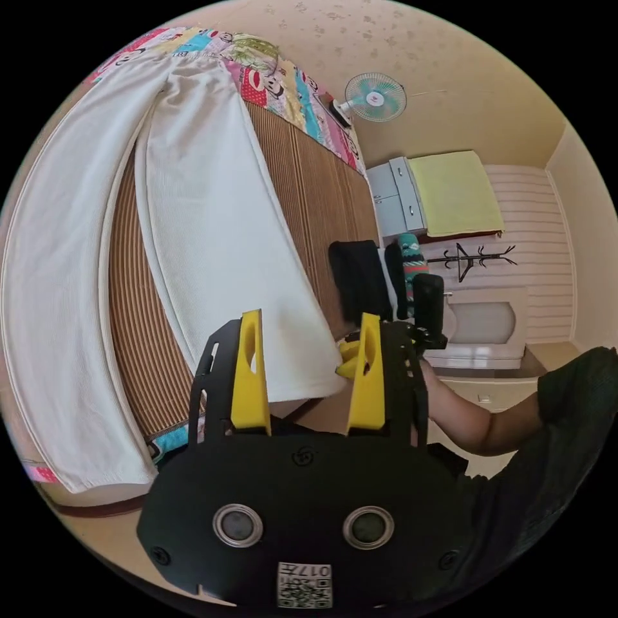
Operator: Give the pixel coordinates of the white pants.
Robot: <205, 218>
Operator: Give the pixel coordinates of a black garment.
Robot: <360, 284>
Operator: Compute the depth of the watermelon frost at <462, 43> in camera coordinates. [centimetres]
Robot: I can't see the watermelon frost here.
